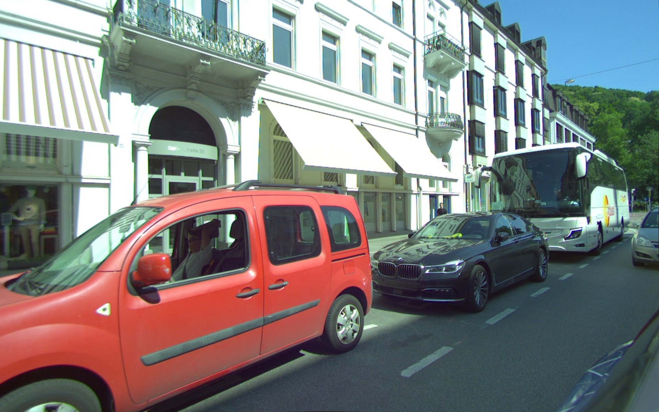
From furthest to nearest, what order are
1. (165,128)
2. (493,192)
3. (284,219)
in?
(493,192) → (165,128) → (284,219)

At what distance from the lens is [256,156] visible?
1149 centimetres

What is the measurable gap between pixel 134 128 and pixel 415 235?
24.8 ft

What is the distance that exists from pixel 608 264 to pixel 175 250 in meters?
10.4

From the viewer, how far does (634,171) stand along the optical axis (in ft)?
257

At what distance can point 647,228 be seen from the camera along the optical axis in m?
8.83

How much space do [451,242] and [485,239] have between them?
545 millimetres

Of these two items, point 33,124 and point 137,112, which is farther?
point 137,112

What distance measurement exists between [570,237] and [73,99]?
1238 centimetres

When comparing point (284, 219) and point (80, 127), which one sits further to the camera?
point (80, 127)

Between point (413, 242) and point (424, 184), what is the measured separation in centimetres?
1312

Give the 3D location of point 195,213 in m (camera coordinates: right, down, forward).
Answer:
(-1.04, 0.09, 2.74)

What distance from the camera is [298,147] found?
1030cm

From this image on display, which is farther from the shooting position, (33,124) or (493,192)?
(493,192)

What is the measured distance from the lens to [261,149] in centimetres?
1159

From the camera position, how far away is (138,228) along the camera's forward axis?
8.05ft

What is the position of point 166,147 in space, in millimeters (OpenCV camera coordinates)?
(-4531, -1508, 9735)

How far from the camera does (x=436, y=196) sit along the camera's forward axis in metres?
19.7

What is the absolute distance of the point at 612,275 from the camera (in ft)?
24.4

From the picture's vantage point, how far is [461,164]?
2157 centimetres

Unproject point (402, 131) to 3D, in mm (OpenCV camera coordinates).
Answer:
(3872, -3403, 17009)

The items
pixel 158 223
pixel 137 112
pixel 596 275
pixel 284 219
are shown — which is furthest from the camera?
pixel 137 112

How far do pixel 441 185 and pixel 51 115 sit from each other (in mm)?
17863
